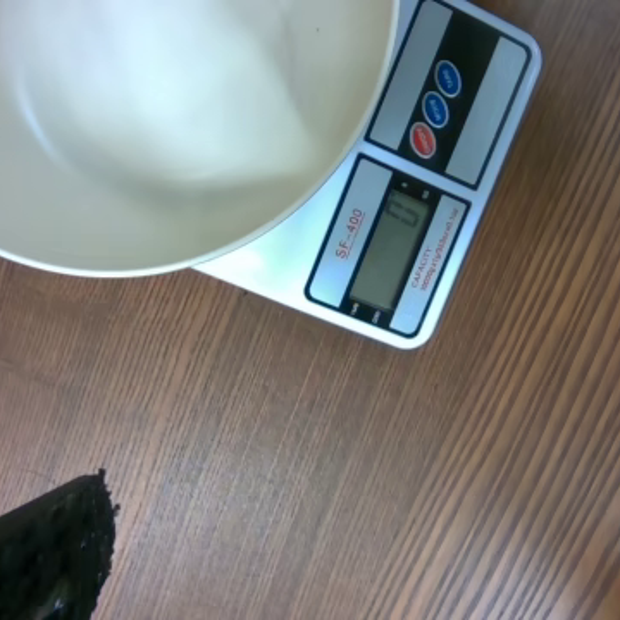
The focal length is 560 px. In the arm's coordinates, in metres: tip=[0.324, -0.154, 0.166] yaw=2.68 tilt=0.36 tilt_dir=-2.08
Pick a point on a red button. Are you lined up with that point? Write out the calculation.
Red button: pixel (424, 143)
Where the gripper would land: (377, 347)
Gap right in the image ≈ 0.019 m
Gap up in the image ≈ 0.094 m
Image right, in the arm's axes = (cos(yaw), sin(yaw)) = (cos(2.68), sin(2.68)) = (-0.895, 0.445)
Image up, in the arm's axes = (-sin(yaw), cos(yaw)) = (-0.445, -0.895)
Move = gap right · image right + gap up · image up = 0.019 · (-0.895, 0.445) + 0.094 · (-0.445, -0.895) = (-0.059, -0.076) m
New position = tip + move = (0.324, -0.154) + (-0.059, -0.076) = (0.265, -0.230) m
Length of the move = √((-0.059)² + (-0.076)²) = 0.096 m
Lined up (within 0.02 m)? 0.096 ≥ 0.02, so no
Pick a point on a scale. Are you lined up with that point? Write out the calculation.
Scale: pixel (359, 260)
Where the gripper would land: (377, 347)
Gap right in the image ≈ -0.009 m
Gap up in the image ≈ 0.043 m
Image right, in the arm's axes = (cos(yaw), sin(yaw)) = (cos(2.68), sin(2.68)) = (-0.895, 0.445)
Image up, in the arm's axes = (-sin(yaw), cos(yaw)) = (-0.445, -0.895)
Move = gap right · image right + gap up · image up = -0.009 · (-0.895, 0.445) + 0.043 · (-0.445, -0.895) = (-0.011, -0.042) m
New position = tip + move = (0.324, -0.154) + (-0.011, -0.042) = (0.313, -0.196) m
Length of the move = √((-0.011)² + (-0.042)²) = 0.043 m
Lined up (within 0.02 m)? 0.043 ≥ 0.02, so no
